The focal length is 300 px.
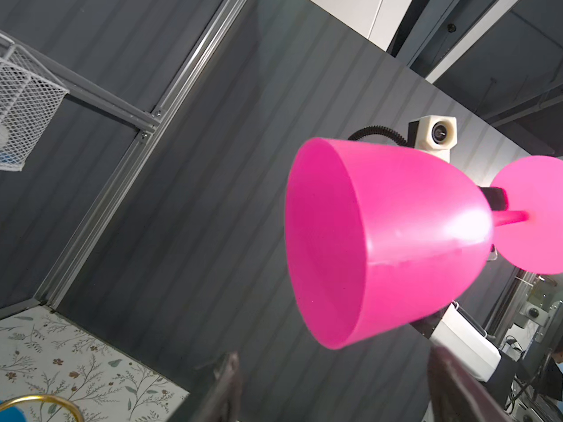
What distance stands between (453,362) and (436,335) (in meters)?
0.340

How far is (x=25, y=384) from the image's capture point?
0.604 metres

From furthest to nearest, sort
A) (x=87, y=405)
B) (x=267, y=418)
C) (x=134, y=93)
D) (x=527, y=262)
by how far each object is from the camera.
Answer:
1. (x=267, y=418)
2. (x=134, y=93)
3. (x=87, y=405)
4. (x=527, y=262)

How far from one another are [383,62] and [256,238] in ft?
1.812

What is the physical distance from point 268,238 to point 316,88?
389 millimetres

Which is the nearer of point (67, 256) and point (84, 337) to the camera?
point (84, 337)

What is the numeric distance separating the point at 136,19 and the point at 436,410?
70.3cm

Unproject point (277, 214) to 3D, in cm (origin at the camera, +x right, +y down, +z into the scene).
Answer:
(-0.2, 0.6, 79.1)

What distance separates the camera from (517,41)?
8.017ft

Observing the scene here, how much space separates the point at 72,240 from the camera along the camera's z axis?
818 mm

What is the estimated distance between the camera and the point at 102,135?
0.698 meters

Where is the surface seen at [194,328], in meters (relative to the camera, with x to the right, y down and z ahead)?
(-0.207, 0.273, 0.820)

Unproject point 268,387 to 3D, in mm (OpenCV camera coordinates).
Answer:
(-24, 419, 807)

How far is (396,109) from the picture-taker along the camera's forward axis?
751mm

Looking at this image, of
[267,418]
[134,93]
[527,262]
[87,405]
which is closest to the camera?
[527,262]

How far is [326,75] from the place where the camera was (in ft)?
2.518

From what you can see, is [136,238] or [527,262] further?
[136,238]

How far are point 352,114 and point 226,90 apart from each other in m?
0.332

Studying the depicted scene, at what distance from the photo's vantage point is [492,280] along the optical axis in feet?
2.449

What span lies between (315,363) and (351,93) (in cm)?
66.7

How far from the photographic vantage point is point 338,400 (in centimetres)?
79.0

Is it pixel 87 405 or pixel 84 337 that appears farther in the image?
pixel 84 337

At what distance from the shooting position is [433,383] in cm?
8.5
